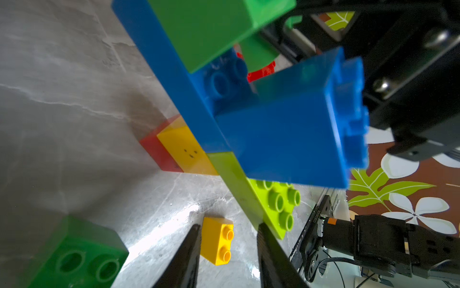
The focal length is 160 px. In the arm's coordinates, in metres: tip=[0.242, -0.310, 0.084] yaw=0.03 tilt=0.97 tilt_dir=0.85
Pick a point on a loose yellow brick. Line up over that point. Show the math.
Loose yellow brick: pixel (218, 239)
Spot straight below the gripper: (172, 213)
Offset right in the picture ~ 0.032 m
Offset up in the picture ~ -0.022 m
Picture right, in the arm's axes = (cos(yaw), sin(yaw)) = (cos(0.03), sin(0.03)) = (1.000, 0.030)
Picture up, in the arm's axes = (-sin(yaw), cos(yaw)) = (-0.030, 1.000)
Move = offset right * picture right + offset up * picture up = 0.032 * (1.000, 0.030) + (-0.022) * (-0.030, 1.000) = (0.033, -0.021) m
New position = tip + move = (0.242, -0.310) + (0.033, -0.021) = (0.275, -0.331) m
Distance to move = sqrt(0.033**2 + (-0.021)**2) = 0.039 m
Already lined up (within 0.02 m)? 0.039 >= 0.02, so no
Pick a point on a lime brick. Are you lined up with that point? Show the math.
Lime brick: pixel (276, 201)
Spot straight below the gripper: (172, 213)
Offset right in the picture ~ 0.008 m
Offset up in the picture ~ 0.020 m
Picture right, in the arm's axes = (cos(yaw), sin(yaw)) = (cos(0.03), sin(0.03)) = (1.000, 0.030)
Picture up, in the arm's axes = (-sin(yaw), cos(yaw)) = (-0.030, 1.000)
Move = offset right * picture right + offset up * picture up = 0.008 * (1.000, 0.030) + 0.020 * (-0.030, 1.000) = (0.007, 0.020) m
New position = tip + move = (0.242, -0.310) + (0.007, 0.020) = (0.249, -0.290) m
Distance to move = sqrt(0.007**2 + 0.020**2) = 0.021 m
Lined up (within 0.02 m)? 0.021 >= 0.02, so no
